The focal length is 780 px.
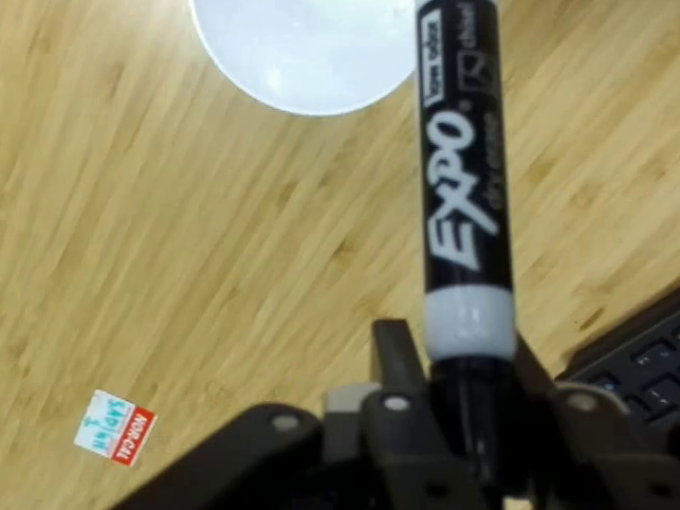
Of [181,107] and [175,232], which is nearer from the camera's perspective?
[181,107]

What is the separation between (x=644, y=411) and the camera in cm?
36.3

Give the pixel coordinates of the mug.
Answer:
(309, 22)

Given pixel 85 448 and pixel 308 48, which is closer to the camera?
pixel 308 48

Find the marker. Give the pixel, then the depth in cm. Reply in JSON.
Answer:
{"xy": [461, 138], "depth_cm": 15.4}

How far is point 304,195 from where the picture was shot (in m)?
0.347

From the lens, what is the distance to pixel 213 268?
373mm

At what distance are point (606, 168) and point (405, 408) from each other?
23.0cm

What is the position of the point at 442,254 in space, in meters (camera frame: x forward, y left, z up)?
(0.149, -0.019, 0.000)

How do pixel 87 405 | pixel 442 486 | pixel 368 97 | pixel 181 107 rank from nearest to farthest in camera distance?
pixel 442 486
pixel 368 97
pixel 181 107
pixel 87 405

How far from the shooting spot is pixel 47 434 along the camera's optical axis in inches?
17.70

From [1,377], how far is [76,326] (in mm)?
66

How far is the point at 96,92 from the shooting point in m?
0.332

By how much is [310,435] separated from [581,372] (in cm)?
26.9

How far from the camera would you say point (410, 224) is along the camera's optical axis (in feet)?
1.144

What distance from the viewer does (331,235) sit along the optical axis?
14.04 inches

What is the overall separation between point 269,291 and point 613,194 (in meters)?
0.162

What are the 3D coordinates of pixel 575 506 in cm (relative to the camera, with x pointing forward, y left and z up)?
(11.7, -3.5, -3.8)

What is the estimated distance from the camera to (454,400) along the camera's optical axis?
5.45 inches
